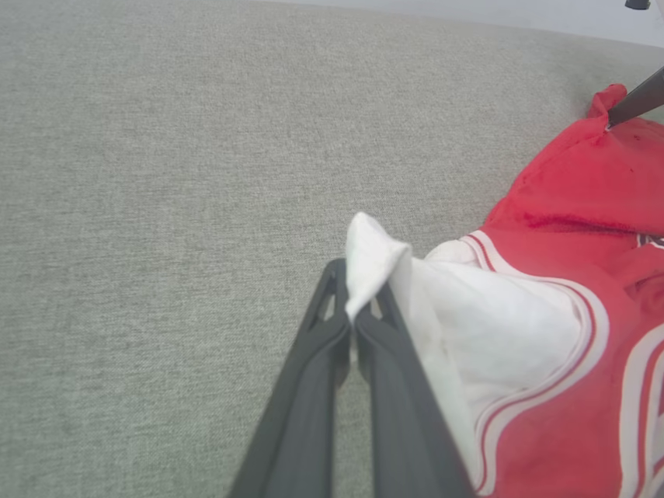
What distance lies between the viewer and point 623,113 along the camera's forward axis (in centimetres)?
27.7

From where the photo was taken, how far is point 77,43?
278mm

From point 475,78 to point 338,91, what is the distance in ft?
0.406

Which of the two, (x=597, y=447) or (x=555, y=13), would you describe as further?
(x=555, y=13)

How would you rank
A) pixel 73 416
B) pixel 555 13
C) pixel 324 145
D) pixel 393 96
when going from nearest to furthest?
pixel 73 416 < pixel 324 145 < pixel 393 96 < pixel 555 13

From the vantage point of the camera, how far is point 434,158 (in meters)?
0.240

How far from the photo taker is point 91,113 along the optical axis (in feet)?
0.761

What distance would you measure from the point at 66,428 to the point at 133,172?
12.3 centimetres

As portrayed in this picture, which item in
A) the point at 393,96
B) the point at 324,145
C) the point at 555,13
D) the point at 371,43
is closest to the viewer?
the point at 324,145

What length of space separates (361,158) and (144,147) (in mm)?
123

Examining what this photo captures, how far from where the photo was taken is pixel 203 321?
0.561 feet

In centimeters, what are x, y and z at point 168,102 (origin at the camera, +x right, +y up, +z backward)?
(-10.1, 9.2, -24.5)

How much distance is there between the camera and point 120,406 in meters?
0.152

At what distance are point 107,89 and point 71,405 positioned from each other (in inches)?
7.49

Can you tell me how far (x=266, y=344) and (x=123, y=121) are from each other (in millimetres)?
160

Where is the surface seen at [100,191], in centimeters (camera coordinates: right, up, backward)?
(-11.6, 2.9, -20.1)

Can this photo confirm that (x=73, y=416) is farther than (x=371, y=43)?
No

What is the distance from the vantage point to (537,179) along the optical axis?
23.4 cm

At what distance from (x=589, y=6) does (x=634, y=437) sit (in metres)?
0.742

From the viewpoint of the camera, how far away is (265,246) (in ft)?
0.631

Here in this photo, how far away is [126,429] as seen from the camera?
149 millimetres

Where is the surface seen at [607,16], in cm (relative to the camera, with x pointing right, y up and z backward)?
(49.5, 42.0, -61.6)

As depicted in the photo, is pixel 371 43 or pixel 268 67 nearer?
pixel 268 67
